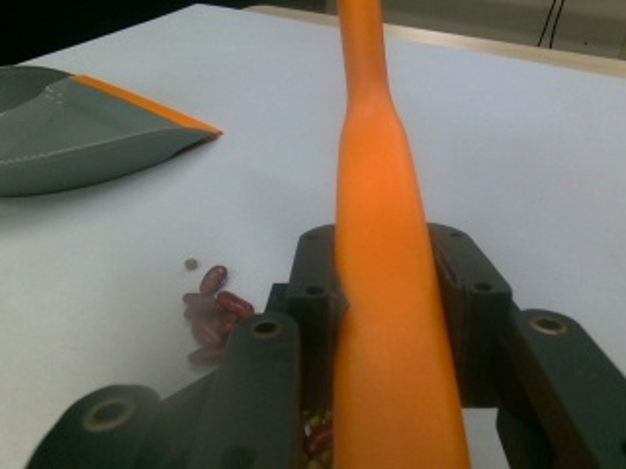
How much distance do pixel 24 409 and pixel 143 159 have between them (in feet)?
0.471

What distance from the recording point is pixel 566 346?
0.061 meters

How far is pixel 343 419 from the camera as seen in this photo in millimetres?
70

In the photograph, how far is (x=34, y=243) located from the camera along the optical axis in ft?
0.707

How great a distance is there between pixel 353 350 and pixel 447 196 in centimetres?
15.7

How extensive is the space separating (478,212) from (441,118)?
99mm

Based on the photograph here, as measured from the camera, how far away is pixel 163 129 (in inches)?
9.73

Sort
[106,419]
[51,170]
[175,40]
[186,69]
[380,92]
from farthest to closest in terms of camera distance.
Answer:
[175,40] > [186,69] > [51,170] > [380,92] > [106,419]

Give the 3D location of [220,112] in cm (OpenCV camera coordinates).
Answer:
(-6.6, -8.7, 30.8)

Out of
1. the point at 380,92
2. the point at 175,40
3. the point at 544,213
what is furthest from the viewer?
the point at 175,40

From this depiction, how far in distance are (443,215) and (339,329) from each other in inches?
5.49

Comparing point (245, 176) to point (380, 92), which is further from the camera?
point (245, 176)

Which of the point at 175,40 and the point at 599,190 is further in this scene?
the point at 175,40

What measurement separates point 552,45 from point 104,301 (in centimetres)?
142.3

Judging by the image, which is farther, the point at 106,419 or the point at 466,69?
the point at 466,69

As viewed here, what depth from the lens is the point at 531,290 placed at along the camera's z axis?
0.541 feet

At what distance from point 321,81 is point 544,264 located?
0.230 metres

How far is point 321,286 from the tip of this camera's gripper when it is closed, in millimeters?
37

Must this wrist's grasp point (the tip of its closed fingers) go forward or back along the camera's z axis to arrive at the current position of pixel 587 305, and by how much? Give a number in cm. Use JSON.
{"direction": "forward", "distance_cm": 4.5}

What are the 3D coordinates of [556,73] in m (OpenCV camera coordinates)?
(0.189, -0.125, 0.315)

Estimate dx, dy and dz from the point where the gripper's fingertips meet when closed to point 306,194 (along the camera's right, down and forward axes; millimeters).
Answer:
(-20, -27, 115)

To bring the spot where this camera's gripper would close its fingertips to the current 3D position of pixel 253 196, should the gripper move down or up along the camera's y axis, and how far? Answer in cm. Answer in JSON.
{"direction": "up", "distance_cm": 2.6}

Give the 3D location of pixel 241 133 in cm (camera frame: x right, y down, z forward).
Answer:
(-4.6, -6.6, 28.2)

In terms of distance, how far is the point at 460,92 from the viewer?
0.302 meters

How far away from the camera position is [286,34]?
430 millimetres

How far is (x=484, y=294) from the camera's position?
0.072m

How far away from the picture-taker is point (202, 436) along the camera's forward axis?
50mm
